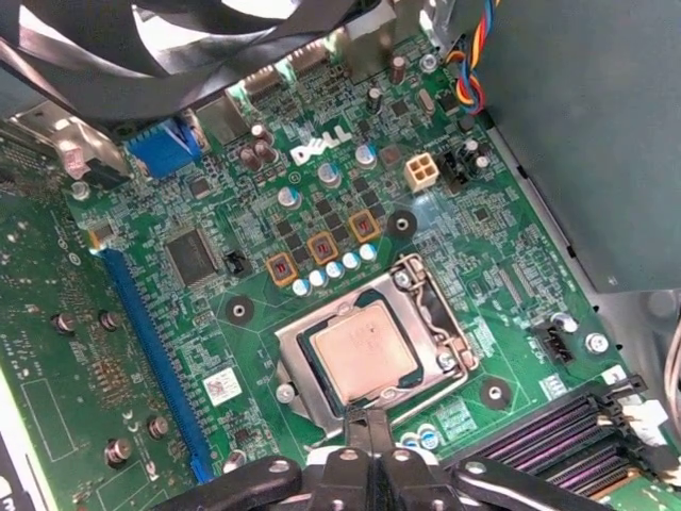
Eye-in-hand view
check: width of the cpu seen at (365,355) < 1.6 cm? no
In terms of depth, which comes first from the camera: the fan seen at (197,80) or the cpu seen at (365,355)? It looks like the fan is nearer.
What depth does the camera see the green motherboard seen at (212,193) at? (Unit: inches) It's about 7.1 in away.
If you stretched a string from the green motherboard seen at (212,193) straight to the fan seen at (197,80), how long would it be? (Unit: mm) About 60 mm apart.
